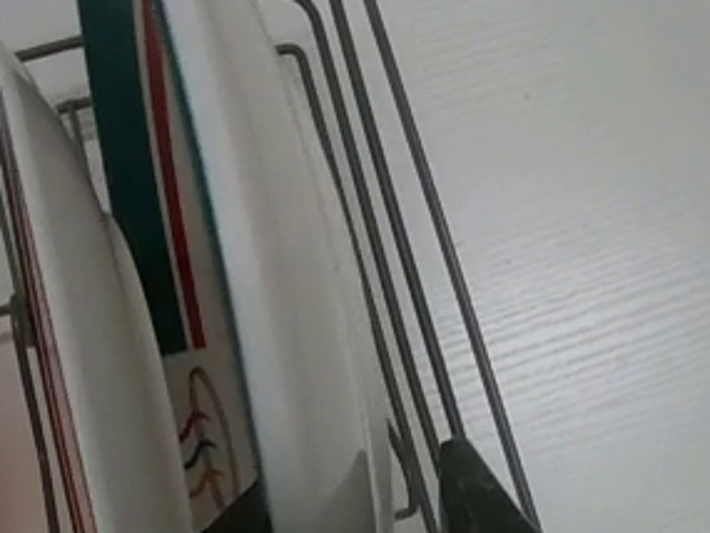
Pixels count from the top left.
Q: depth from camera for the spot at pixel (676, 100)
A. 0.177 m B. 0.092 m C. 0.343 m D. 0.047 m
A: C.
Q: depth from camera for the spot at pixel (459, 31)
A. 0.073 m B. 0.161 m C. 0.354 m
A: C.
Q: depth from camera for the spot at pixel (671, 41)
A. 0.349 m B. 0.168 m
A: A.
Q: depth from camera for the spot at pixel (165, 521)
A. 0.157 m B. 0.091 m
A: A.
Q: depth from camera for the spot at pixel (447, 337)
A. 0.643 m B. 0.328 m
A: B.
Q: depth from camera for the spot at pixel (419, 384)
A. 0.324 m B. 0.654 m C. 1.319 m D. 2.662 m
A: A.
